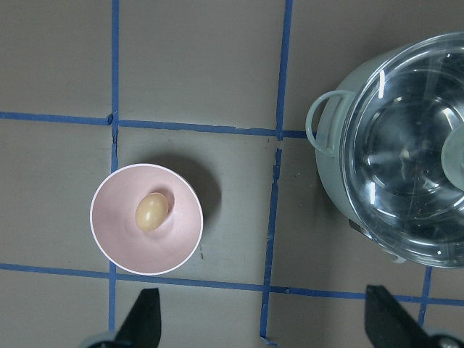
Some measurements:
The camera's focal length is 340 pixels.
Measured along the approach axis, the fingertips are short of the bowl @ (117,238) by 30.5 cm.
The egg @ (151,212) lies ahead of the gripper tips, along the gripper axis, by 31.3 cm.
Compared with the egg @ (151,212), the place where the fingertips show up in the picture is lower.
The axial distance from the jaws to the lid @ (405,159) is 29.5 cm.
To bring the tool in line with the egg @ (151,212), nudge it left.
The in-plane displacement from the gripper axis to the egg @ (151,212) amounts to 13.2 cm left and 3.0 cm down.
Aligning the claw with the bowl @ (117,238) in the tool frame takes 17.9 cm left and 6.7 cm down.
